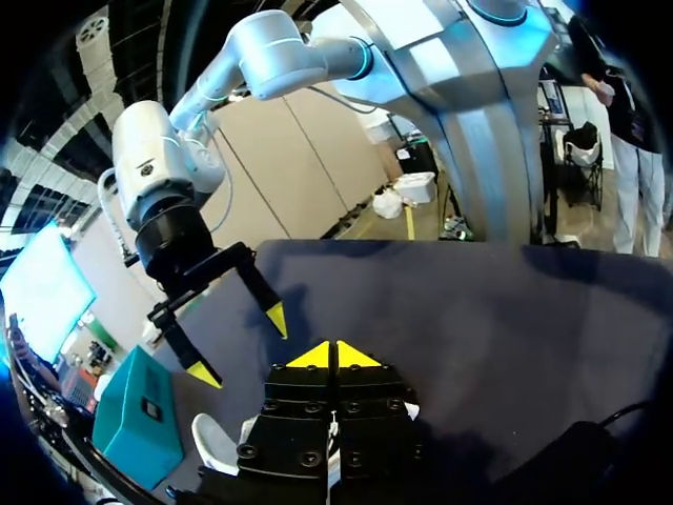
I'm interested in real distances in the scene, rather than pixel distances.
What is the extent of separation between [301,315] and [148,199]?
34.3 centimetres

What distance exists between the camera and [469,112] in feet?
1.21

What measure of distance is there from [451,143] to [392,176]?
2506 millimetres

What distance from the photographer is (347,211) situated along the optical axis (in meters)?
2.71

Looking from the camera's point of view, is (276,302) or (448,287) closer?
(276,302)

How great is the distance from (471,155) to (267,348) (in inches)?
26.25

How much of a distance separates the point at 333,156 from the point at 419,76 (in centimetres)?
229.2

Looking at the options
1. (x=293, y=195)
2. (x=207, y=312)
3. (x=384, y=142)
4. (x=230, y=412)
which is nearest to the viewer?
(x=230, y=412)

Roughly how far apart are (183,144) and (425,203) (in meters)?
2.31

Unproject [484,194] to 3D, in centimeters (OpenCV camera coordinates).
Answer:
(42.3, -18.0, 50.7)

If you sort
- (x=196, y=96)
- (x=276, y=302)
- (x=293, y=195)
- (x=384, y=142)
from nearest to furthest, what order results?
(x=276, y=302)
(x=196, y=96)
(x=293, y=195)
(x=384, y=142)

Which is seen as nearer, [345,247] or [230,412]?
[230,412]

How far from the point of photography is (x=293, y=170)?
7.247 ft

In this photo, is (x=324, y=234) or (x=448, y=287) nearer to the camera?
(x=448, y=287)

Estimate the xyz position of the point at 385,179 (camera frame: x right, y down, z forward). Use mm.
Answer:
(720, -1111, 2962)

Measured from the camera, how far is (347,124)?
7.995ft

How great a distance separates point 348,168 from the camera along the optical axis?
8.500 ft

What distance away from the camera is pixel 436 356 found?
0.23 meters

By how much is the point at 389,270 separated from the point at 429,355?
193 mm

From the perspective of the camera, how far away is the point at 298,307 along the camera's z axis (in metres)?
0.45

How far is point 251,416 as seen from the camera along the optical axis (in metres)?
0.27

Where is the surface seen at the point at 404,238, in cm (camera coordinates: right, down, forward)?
(61.8, -17.3, 190.2)

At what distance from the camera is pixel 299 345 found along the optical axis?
36.2cm
